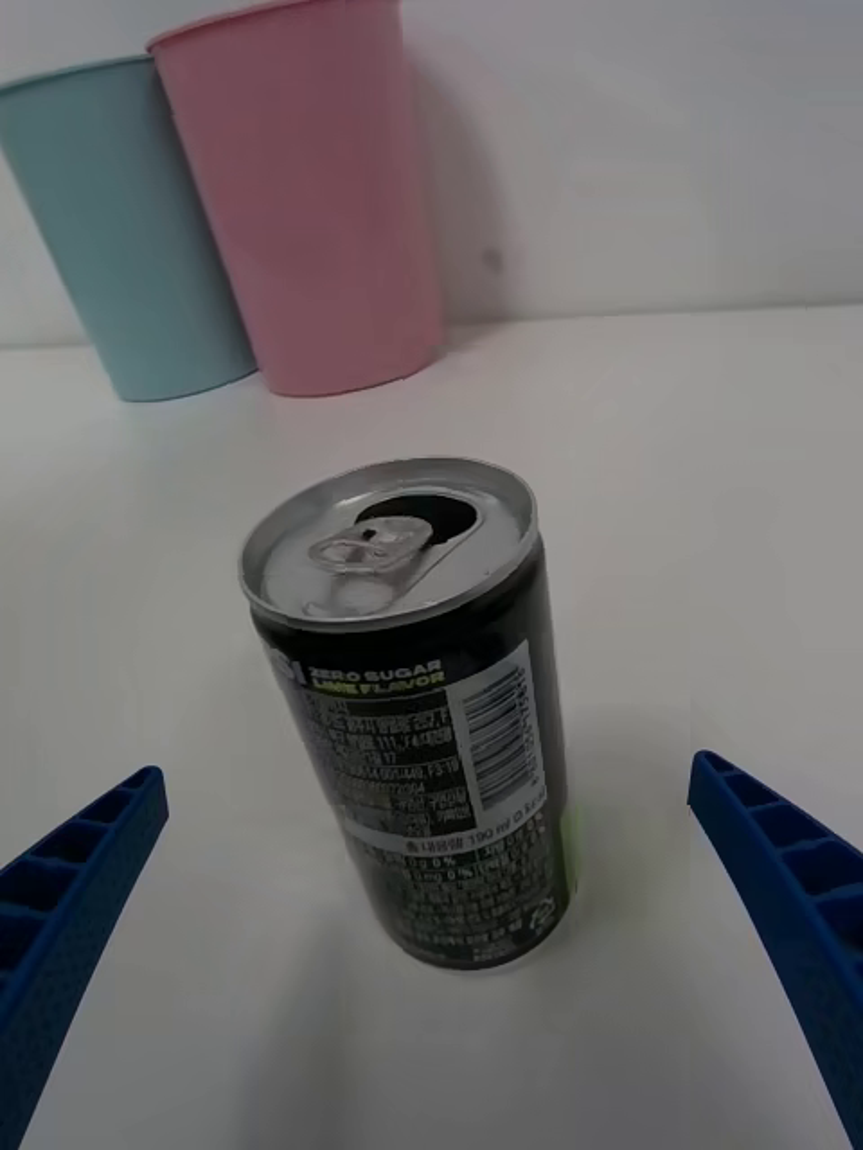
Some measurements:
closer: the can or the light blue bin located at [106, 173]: the can
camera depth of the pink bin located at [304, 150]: 41.7 centimetres
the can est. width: 4.6 centimetres
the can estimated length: 11.1 centimetres
